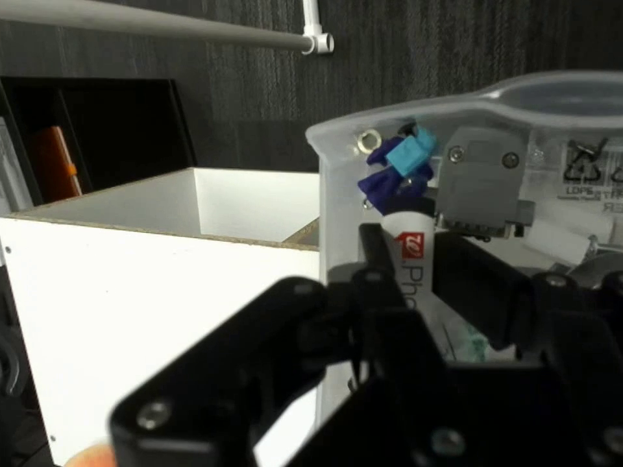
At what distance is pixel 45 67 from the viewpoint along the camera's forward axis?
4.855 feet

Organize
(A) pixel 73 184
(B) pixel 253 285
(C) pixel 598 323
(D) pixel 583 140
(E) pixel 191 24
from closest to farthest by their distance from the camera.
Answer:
(C) pixel 598 323
(D) pixel 583 140
(B) pixel 253 285
(E) pixel 191 24
(A) pixel 73 184

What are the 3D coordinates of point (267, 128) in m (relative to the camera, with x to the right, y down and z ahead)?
(-0.109, -0.262, 1.196)

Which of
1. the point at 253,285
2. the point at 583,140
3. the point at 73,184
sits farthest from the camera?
the point at 73,184

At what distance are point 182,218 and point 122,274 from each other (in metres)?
0.249

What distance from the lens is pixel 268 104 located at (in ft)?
3.872

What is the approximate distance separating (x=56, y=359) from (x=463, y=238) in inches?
18.91

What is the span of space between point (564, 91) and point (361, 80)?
0.979 m

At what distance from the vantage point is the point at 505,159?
0.155 meters

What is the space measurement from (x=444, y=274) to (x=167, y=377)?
89 millimetres

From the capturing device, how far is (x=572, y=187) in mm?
156

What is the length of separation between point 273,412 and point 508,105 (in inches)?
4.56

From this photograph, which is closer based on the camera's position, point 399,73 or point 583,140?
point 583,140

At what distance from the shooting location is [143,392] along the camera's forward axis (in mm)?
86

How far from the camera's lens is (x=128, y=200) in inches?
23.31

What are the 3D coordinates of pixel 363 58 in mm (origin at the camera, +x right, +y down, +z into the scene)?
(115, -392, 1061)

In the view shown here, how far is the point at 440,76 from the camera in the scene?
100.6cm

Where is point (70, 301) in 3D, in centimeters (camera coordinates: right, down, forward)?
(-23.3, 6.6, 46.8)

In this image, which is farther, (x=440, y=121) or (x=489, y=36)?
(x=489, y=36)

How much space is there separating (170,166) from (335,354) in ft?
3.775

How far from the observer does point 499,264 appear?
130mm

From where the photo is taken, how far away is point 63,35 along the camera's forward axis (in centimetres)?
142.2

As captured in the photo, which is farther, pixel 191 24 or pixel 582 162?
pixel 191 24
